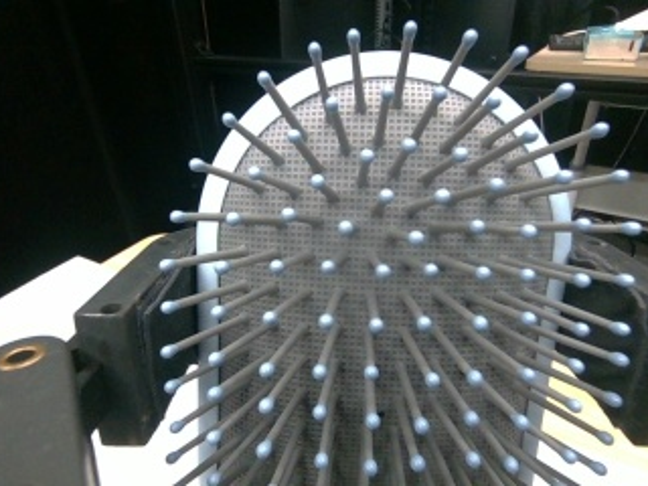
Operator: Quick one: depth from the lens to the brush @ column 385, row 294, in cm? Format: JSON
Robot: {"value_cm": 8}
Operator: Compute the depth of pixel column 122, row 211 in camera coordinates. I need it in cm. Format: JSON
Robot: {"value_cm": 130}
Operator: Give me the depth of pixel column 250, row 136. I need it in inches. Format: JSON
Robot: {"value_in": 3}
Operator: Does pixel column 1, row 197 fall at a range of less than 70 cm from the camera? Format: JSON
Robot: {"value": false}
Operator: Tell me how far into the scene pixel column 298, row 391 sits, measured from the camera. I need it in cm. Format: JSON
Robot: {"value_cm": 9}
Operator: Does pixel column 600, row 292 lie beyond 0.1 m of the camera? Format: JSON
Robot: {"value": false}
